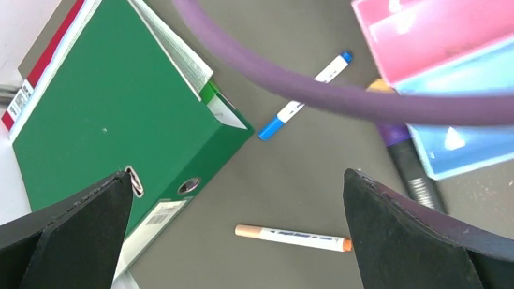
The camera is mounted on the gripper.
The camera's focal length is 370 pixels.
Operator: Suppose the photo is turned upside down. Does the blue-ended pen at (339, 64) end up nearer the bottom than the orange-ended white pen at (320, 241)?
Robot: yes
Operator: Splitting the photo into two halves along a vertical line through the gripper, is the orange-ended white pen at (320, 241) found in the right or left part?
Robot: right
